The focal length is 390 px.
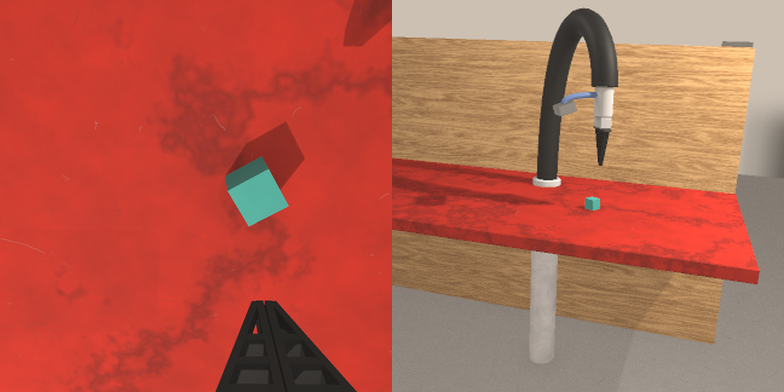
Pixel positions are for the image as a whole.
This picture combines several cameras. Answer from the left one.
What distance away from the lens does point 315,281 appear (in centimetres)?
29.3

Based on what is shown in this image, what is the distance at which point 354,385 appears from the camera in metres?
0.33

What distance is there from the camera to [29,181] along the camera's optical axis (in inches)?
10.47

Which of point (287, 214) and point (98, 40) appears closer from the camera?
point (98, 40)

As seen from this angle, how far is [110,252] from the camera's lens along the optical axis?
286mm

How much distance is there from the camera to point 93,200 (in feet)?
0.89

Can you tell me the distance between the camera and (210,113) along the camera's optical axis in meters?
0.25

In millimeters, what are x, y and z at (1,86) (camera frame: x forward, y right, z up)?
(243, -122, 68)

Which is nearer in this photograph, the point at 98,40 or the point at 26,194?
the point at 98,40

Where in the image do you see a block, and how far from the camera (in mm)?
(254,191), 237 mm

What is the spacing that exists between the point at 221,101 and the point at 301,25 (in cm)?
6.4

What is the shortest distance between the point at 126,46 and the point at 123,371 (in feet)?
0.85

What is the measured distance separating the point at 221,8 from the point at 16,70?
130 mm

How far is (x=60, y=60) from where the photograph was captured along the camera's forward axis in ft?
0.78

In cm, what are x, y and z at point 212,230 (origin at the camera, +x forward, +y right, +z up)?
(27.8, 1.2, -2.5)

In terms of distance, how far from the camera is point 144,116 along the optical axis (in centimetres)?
24.8

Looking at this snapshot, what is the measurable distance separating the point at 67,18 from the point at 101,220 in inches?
5.19
